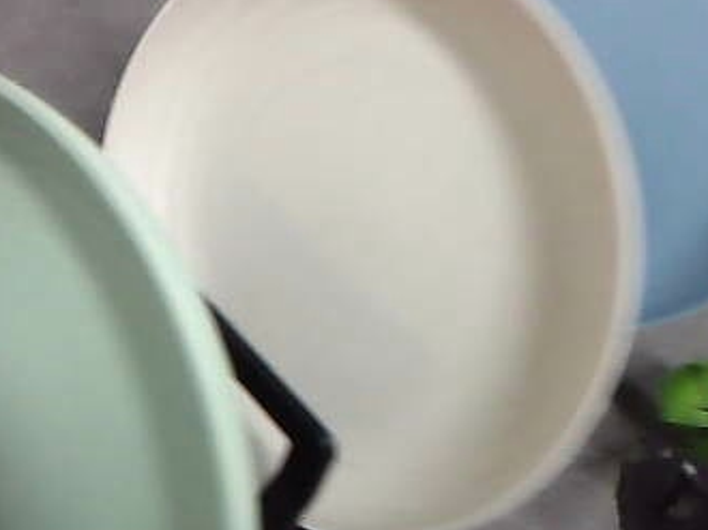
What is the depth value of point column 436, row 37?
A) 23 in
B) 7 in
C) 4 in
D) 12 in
D
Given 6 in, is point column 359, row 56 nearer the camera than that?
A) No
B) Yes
A
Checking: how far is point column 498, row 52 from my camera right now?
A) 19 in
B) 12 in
B
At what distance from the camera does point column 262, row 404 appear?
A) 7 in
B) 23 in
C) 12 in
C
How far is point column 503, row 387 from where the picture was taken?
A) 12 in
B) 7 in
A
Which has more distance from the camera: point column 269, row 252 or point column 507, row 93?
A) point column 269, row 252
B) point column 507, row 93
A
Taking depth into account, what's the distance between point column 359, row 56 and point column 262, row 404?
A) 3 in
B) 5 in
B
